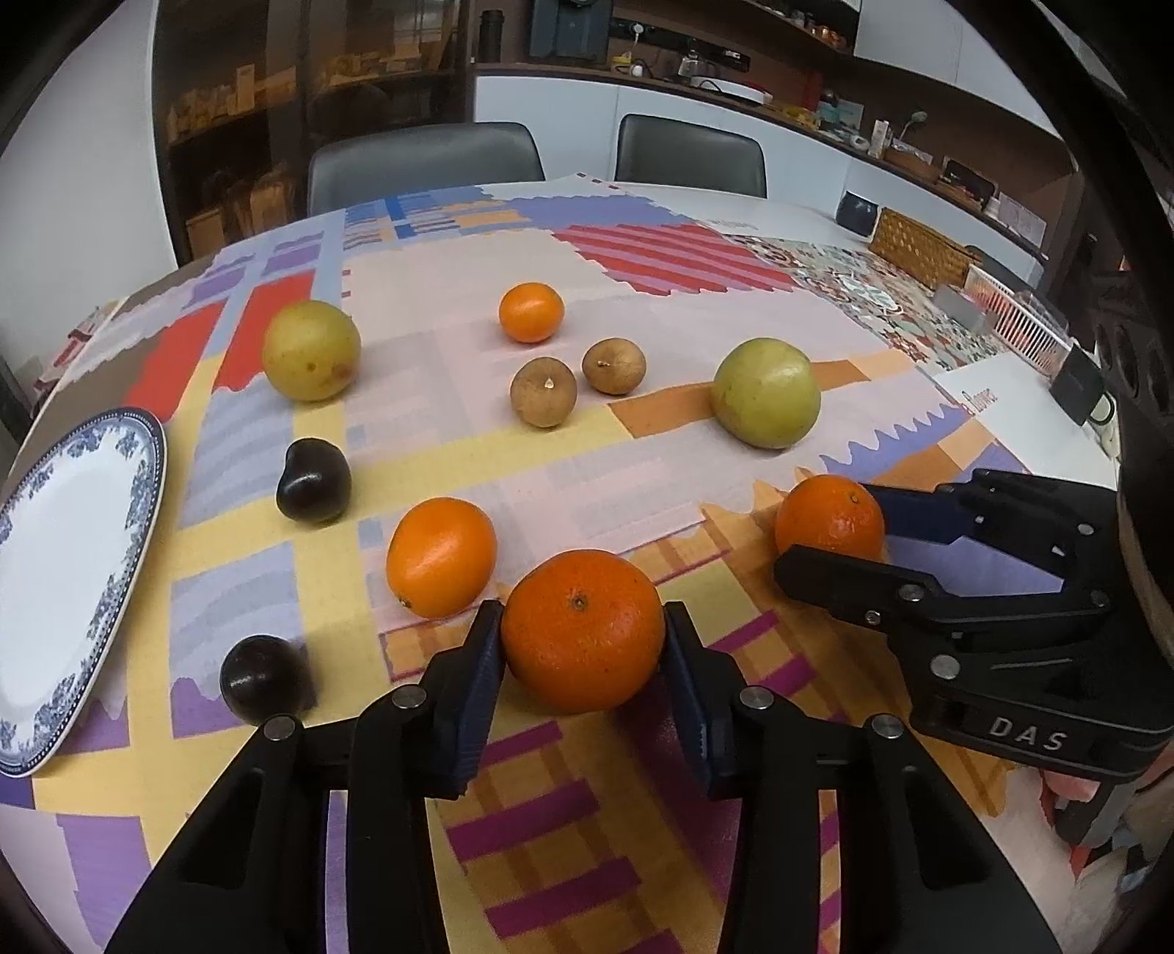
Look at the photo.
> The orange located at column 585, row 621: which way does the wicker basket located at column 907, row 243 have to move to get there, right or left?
Left.
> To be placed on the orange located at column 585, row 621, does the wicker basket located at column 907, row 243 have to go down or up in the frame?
Down.
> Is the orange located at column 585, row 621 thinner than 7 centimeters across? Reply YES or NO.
YES.
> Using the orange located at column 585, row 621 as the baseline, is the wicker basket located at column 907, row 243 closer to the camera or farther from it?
Farther.
